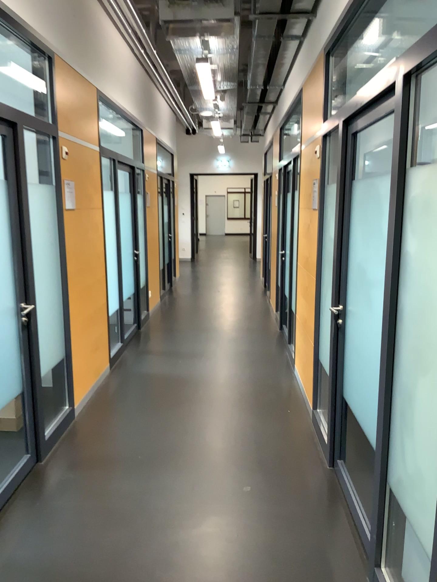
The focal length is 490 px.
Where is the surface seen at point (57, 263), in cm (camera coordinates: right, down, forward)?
(-112, -15, 338)

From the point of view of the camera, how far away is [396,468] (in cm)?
177

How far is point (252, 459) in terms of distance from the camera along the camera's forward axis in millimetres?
3053

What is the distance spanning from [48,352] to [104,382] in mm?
1136

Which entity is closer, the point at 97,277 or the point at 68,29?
the point at 68,29

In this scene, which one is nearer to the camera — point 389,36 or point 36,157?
point 36,157

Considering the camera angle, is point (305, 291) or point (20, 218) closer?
point (20, 218)

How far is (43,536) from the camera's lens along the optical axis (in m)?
2.36

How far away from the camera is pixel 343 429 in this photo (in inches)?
116

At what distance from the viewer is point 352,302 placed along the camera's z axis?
2.62 metres

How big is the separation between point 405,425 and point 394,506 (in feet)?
1.20

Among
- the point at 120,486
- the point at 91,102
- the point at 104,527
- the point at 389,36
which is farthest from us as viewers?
the point at 91,102

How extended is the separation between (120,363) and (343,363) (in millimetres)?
2679

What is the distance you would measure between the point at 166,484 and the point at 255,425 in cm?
94

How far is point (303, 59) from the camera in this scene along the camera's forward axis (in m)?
4.14

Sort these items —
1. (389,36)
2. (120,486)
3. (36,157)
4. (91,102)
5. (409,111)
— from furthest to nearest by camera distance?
(91,102) > (389,36) > (36,157) > (120,486) > (409,111)

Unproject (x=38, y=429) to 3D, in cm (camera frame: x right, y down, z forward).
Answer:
(-112, 91, 304)

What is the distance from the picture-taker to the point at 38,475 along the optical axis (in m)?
2.86

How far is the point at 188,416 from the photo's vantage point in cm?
367

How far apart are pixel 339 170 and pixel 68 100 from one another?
2.09 meters

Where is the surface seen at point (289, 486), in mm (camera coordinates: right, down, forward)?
(405, 1146, 2754)

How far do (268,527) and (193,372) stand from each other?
2254 mm

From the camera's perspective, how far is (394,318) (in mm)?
1853
